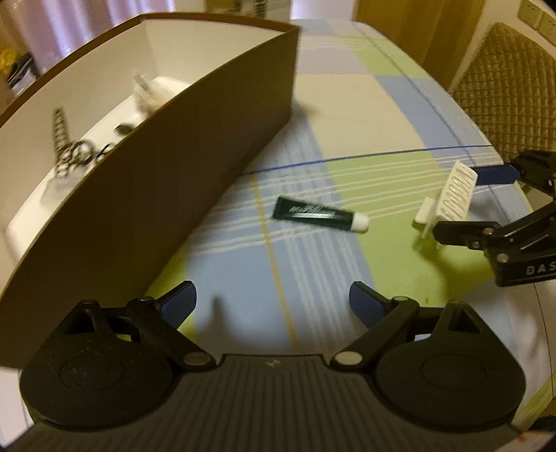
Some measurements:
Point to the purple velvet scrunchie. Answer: I can't spot any purple velvet scrunchie.
